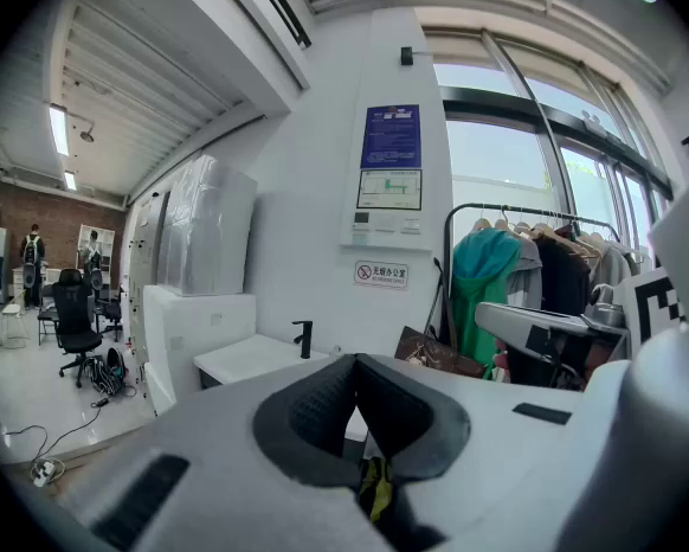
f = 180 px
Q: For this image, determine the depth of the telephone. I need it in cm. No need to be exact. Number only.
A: no telephone in view
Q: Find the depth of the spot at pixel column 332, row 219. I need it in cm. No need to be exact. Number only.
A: 90
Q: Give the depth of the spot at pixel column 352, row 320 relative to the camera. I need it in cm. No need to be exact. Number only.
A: 84
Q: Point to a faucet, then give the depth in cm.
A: column 303, row 339, 79 cm
